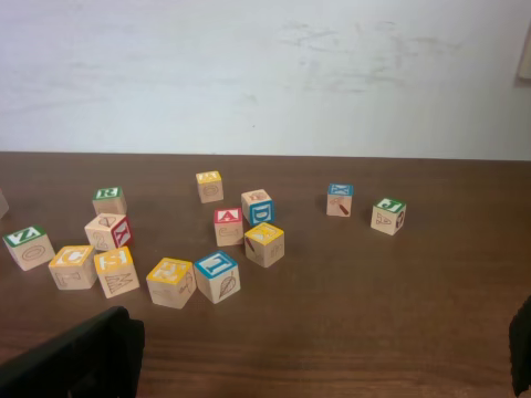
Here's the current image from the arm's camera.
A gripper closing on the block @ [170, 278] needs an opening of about 4 cm.
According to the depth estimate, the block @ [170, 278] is 31 cm from the camera.
